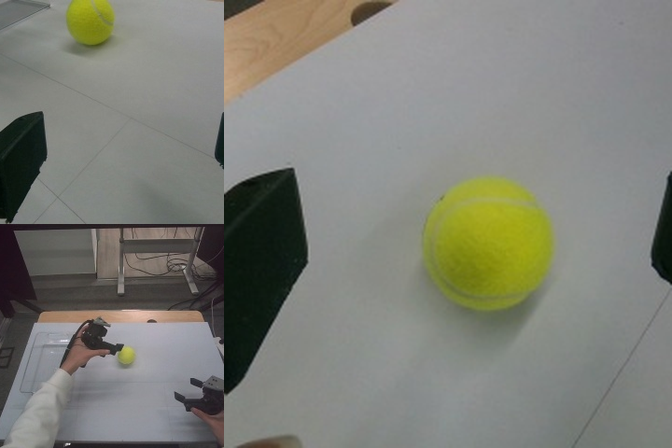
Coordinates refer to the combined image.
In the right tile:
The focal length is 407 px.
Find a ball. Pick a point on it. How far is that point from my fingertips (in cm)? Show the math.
Where the fingertips would meet: pixel (471, 206), depth: about 10.8 cm
Ball: pixel (488, 243), depth: about 17.9 cm
Forward = object depth - fingertip depth = 17.9 - 10.8 = 7.1 cm
Right of the fingertips: about 1.0 cm
Down from the fingertips: about 1.3 cm
Total distance = sqrt(forward^2 + right^2 + down^2) = sqrt(7.1^2 + 1.0^2 + 1.3^2) = 7.3 cm
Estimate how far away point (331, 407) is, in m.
0.20
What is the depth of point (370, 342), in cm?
21.3
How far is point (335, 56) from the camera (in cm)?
30.9
